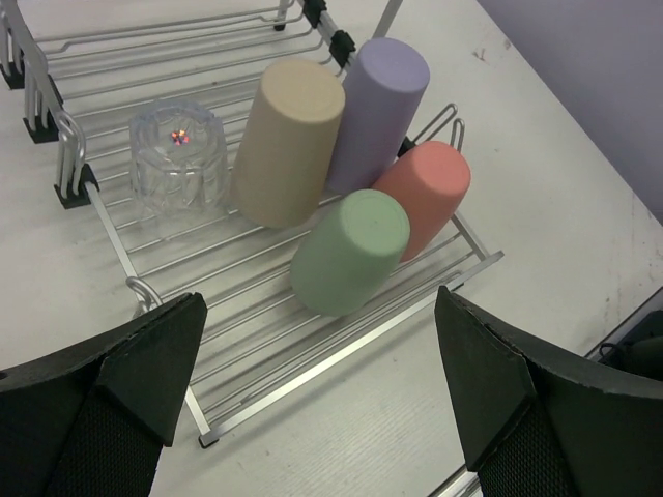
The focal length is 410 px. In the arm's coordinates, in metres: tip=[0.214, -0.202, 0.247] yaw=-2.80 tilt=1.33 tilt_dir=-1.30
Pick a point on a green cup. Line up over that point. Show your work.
Green cup: pixel (350, 253)
Where the gripper would land: (250, 401)
Gap right in the image ≈ 0.045 m
Gap up in the image ≈ 0.078 m
Image right, in the arm's axes = (cos(yaw), sin(yaw)) = (cos(-2.80), sin(-2.80)) = (-0.942, -0.335)
Image up, in the arm's axes = (-sin(yaw), cos(yaw)) = (0.335, -0.942)
Move = gap right × image right + gap up × image up = 0.045 × (-0.942, -0.335) + 0.078 × (0.335, -0.942) = (-0.016, -0.089) m
New position = tip + move = (0.214, -0.202) + (-0.016, -0.089) = (0.198, -0.291) m
Distance to move = √((-0.016)² + (-0.089)²) = 0.090 m
Lined up to begin with (within 0.02 m)? 0.090 ≥ 0.02, so no
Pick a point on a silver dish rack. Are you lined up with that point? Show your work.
Silver dish rack: pixel (86, 82)
Where the gripper would land: (250, 401)
Gap right in the image ≈ -0.207 m
Gap up in the image ≈ 0.313 m
Image right, in the arm's axes = (cos(yaw), sin(yaw)) = (cos(-2.80), sin(-2.80)) = (-0.942, -0.335)
Image up, in the arm's axes = (-sin(yaw), cos(yaw)) = (0.335, -0.942)
Move = gap right × image right + gap up × image up = -0.207 × (-0.942, -0.335) + 0.313 × (0.335, -0.942) = (0.300, -0.226) m
New position = tip + move = (0.214, -0.202) + (0.300, -0.226) = (0.514, -0.428) m
Distance to move = √(0.300² + (-0.226)²) = 0.376 m
Lined up (within 0.02 m)? 0.376 ≥ 0.02, so no
